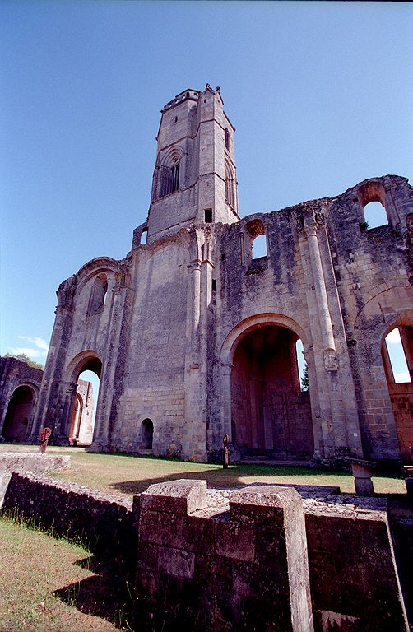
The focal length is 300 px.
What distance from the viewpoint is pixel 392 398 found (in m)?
13.2

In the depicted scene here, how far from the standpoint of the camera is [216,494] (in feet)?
11.7

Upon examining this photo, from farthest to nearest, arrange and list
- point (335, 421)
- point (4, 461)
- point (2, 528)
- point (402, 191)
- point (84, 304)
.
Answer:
point (84, 304)
point (402, 191)
point (335, 421)
point (4, 461)
point (2, 528)

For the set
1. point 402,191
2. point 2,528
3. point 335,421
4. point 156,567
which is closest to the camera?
point 156,567

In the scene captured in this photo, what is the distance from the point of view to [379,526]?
89.5 inches

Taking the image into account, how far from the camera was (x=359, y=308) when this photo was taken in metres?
10.9

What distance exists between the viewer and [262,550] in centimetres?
204

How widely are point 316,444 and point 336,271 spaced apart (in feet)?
21.0

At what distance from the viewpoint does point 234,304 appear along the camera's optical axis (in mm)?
13898

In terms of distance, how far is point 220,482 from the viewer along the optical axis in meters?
6.13

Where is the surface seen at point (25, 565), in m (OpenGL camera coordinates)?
(-1.88, -2.59, -3.16)

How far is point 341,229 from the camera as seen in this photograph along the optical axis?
1227 cm

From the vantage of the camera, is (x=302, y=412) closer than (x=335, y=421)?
No

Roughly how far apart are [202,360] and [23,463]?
308 inches

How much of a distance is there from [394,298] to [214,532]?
10.6 meters

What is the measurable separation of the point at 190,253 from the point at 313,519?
45.2ft

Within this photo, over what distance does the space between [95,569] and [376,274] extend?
11.5 metres

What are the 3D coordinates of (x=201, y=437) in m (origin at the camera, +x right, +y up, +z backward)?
(-0.21, -4.76, -11.95)

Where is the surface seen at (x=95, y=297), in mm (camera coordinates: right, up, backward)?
(-7691, 1287, -21156)

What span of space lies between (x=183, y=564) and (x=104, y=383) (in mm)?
14359

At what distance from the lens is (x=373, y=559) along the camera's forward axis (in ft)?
7.37

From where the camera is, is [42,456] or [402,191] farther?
[402,191]

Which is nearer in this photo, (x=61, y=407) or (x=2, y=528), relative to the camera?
(x=2, y=528)
